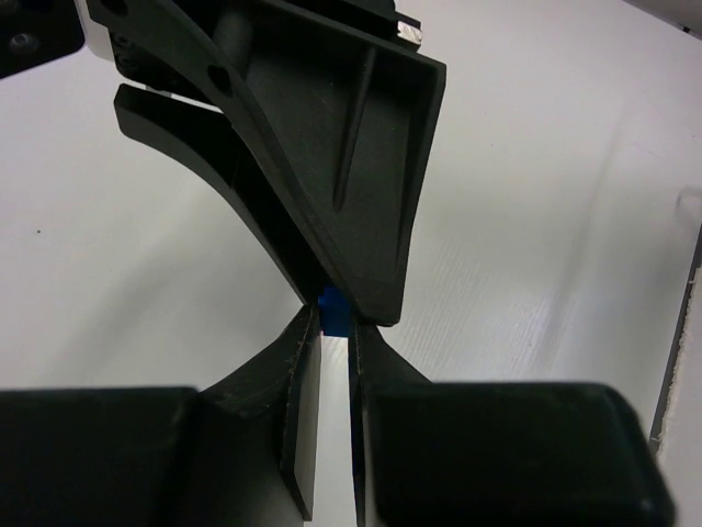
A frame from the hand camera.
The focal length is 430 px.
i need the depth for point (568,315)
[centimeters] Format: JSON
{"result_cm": 40}

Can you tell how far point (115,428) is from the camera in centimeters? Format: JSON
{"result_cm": 3}

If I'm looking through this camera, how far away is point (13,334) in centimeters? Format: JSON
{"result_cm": 33}

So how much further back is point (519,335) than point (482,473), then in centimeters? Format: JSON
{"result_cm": 35}

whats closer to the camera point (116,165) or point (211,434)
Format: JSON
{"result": "point (211,434)"}

